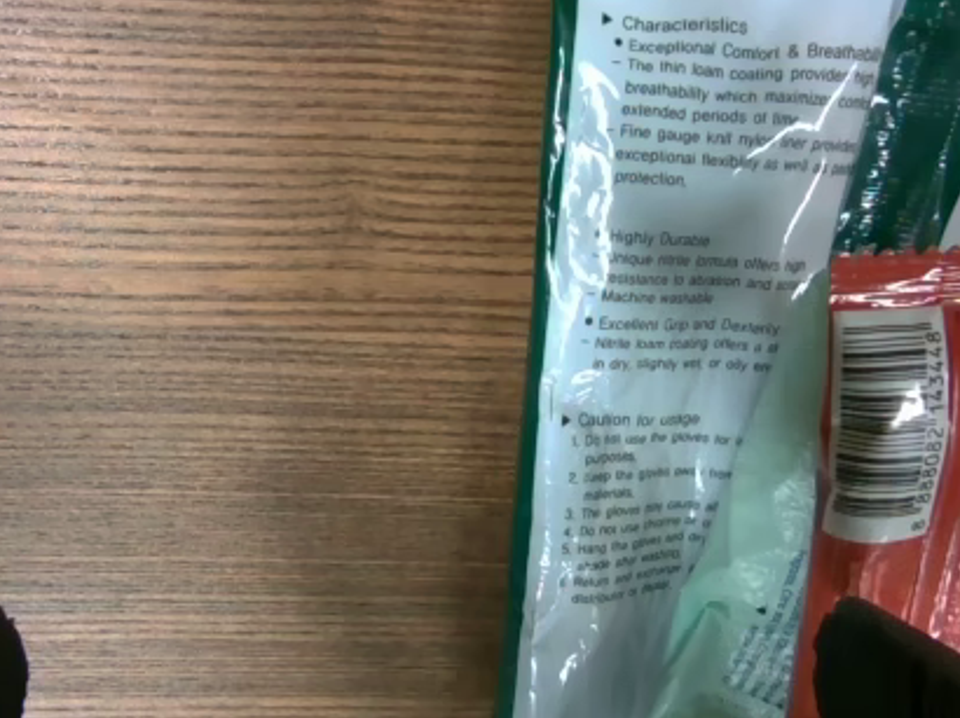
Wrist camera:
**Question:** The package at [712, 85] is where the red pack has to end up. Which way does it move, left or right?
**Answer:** Left

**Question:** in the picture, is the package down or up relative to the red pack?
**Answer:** Up

